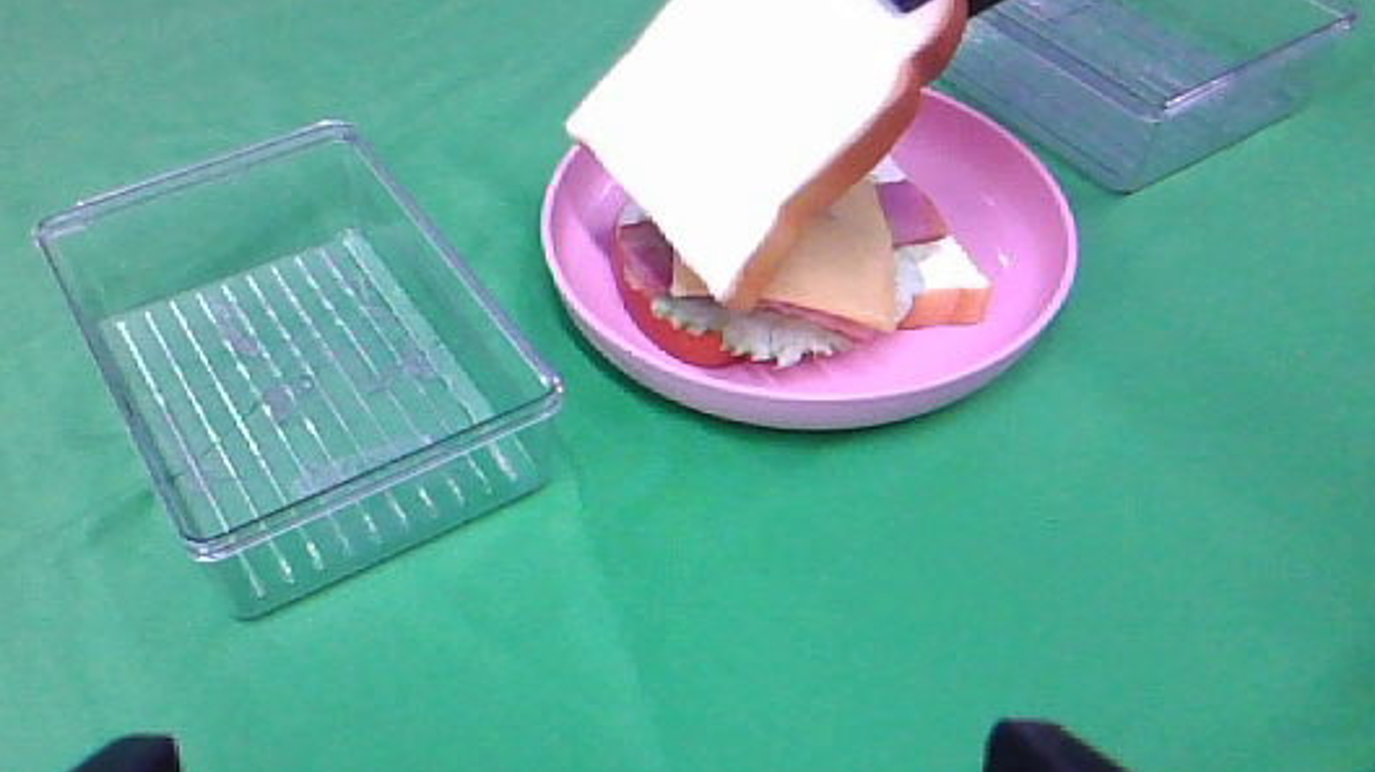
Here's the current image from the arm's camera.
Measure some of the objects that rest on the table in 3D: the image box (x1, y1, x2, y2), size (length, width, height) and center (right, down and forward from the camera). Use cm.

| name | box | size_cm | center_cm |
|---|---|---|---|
| clear plastic basket | [36, 122, 561, 616] | [18.9, 13.4, 4.8] | [-14.5, -1.3, 47.3] |

